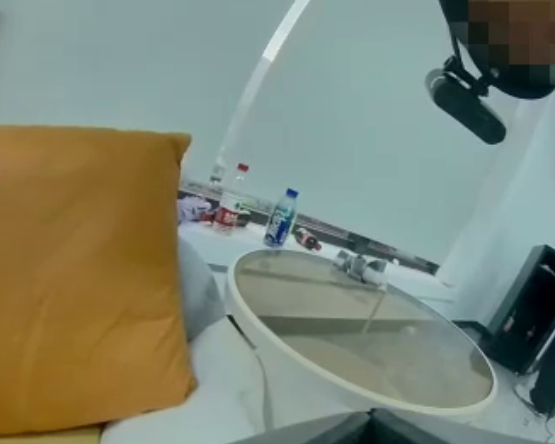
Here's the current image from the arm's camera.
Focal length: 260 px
(1) depth of point (254, 421)
Solution: Approximately 29 centimeters.
(2) Estimate the camera's range to point (286, 104).
Solution: Approximately 103 centimeters.
(3) Which object has the greater depth, point (532, 278) or point (239, 271)?
Solution: Point (532, 278).
(4) which is nearer, point (458, 213) or point (530, 227)
Solution: Point (458, 213).
(5) does point (339, 215) exceed 300 centimeters in distance from the camera
Write 1 for yes and 0 for no.
Solution: 0
(6) how far is point (286, 104) from point (532, 278) in real life
Solution: Approximately 218 centimeters.
